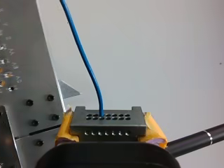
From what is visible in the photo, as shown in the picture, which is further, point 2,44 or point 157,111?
point 157,111

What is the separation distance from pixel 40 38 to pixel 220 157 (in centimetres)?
39.3

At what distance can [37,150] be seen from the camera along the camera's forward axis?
0.303 m

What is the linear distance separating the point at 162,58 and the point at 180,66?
0.042 metres

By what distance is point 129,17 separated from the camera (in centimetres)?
36.4

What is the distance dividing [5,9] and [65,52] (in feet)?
0.334

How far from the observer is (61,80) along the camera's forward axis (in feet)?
1.085

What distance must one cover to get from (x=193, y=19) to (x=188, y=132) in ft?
0.695

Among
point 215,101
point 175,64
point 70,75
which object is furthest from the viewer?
point 215,101

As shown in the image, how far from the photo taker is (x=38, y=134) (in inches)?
11.97

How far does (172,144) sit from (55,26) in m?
0.294

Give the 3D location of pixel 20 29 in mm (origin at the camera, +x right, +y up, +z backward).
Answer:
(-132, 79, -302)

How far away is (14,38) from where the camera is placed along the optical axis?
30.0 centimetres

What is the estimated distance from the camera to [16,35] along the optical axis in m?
0.301

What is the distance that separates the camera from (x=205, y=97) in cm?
41.2

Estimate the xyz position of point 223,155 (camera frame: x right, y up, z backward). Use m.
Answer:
(0.216, -0.139, -0.417)

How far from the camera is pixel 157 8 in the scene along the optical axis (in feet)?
1.244

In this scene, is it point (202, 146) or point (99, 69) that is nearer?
point (99, 69)

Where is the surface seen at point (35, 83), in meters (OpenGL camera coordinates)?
(-0.112, 0.002, -0.305)

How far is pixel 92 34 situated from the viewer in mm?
346

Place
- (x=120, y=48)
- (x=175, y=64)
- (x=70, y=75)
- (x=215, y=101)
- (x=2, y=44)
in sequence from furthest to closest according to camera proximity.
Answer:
(x=215, y=101)
(x=175, y=64)
(x=120, y=48)
(x=70, y=75)
(x=2, y=44)

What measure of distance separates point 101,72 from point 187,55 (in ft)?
0.547

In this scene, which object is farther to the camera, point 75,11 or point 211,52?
point 211,52
